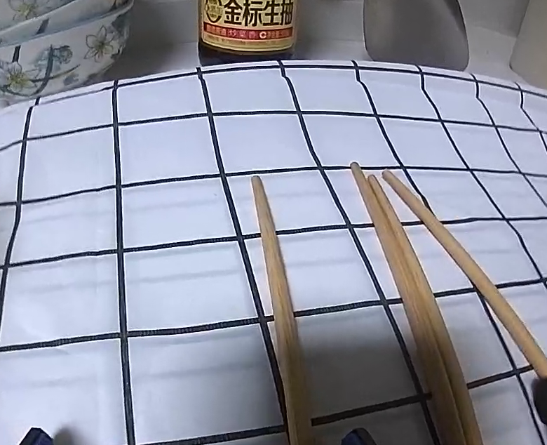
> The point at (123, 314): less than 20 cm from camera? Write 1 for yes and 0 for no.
1
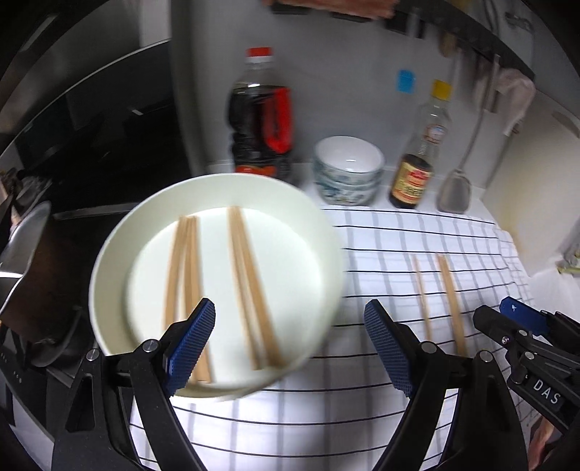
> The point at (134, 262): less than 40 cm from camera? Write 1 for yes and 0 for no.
1
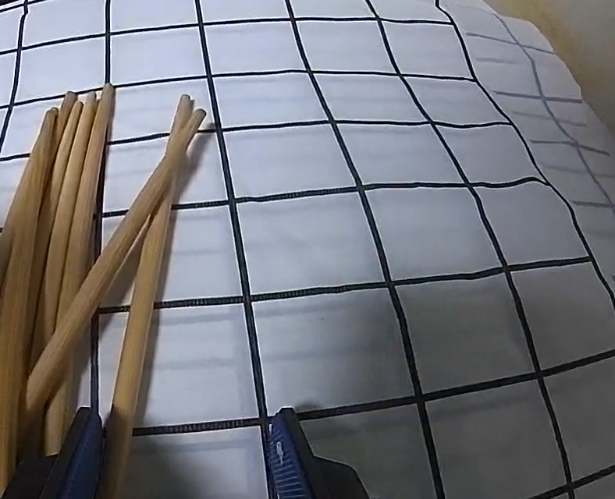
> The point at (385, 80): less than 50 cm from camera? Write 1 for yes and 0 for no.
1
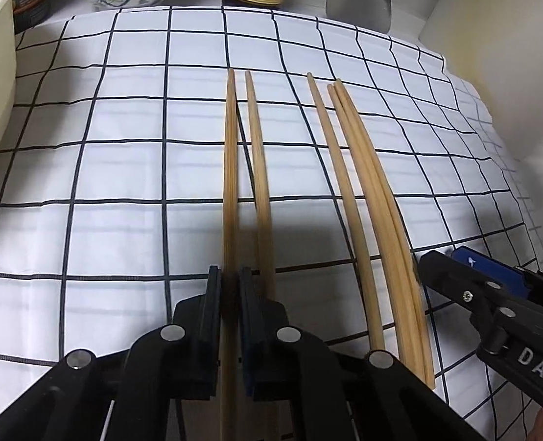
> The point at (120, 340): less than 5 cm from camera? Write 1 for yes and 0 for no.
0
